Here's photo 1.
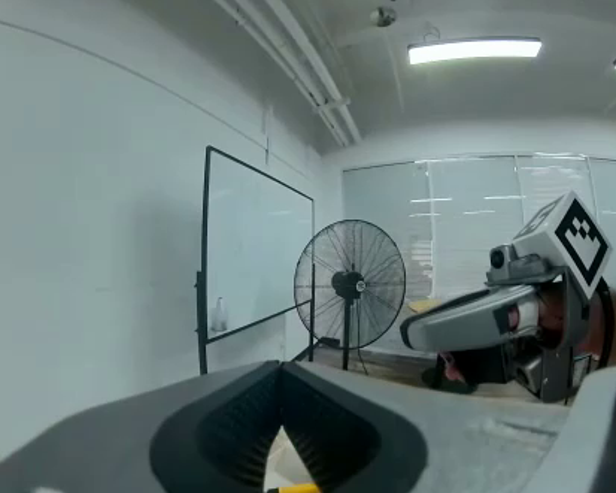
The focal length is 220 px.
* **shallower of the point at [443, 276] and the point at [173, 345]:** point at [173, 345]
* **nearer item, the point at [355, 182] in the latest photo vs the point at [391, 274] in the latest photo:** point at [391, 274] in the latest photo
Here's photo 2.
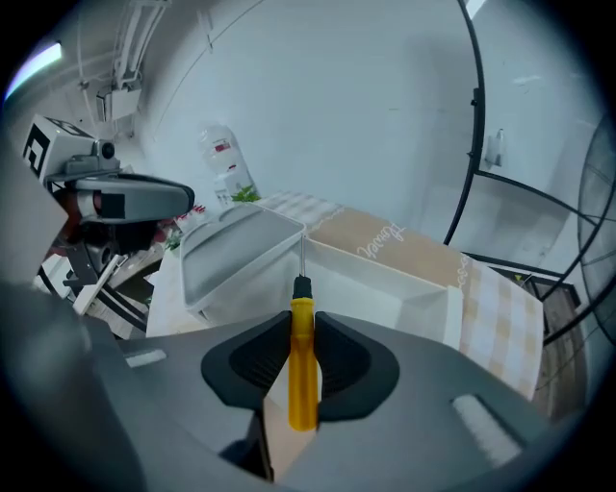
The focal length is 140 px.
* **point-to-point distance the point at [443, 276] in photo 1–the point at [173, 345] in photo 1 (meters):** 2.56
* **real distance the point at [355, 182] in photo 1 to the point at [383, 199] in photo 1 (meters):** 0.40
